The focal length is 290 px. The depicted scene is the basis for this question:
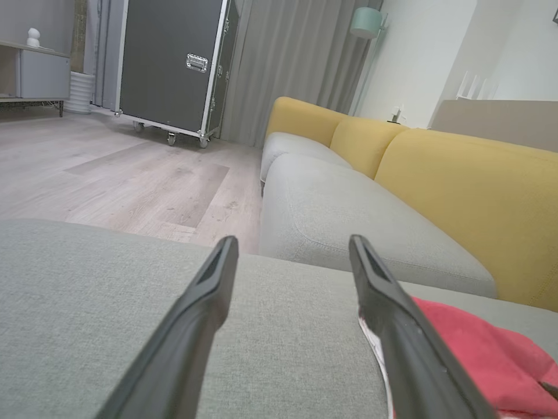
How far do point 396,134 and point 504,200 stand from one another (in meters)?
0.934

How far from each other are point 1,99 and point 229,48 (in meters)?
1.796

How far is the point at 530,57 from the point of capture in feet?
4.728

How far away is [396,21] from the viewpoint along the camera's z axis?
108.16 inches

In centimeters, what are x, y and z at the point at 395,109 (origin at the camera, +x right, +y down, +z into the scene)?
(94.7, -81.0, 229.2)

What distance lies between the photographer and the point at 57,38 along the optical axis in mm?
2608

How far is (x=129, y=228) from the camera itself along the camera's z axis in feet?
3.546

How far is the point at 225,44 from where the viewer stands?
246.3cm

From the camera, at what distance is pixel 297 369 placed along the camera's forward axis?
0.222 meters

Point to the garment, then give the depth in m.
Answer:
(476, 361), 0.230 m

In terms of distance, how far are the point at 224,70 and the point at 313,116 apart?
0.931 meters

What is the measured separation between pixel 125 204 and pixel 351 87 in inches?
121.83

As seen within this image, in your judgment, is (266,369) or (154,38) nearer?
(266,369)

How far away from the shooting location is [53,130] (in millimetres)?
2014

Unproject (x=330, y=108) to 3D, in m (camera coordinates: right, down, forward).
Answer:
(0.643, -1.254, 3.563)

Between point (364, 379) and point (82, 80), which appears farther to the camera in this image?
point (82, 80)

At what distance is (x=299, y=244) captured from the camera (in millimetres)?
612

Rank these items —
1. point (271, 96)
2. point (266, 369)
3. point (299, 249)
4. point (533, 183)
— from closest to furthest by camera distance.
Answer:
1. point (266, 369)
2. point (299, 249)
3. point (533, 183)
4. point (271, 96)
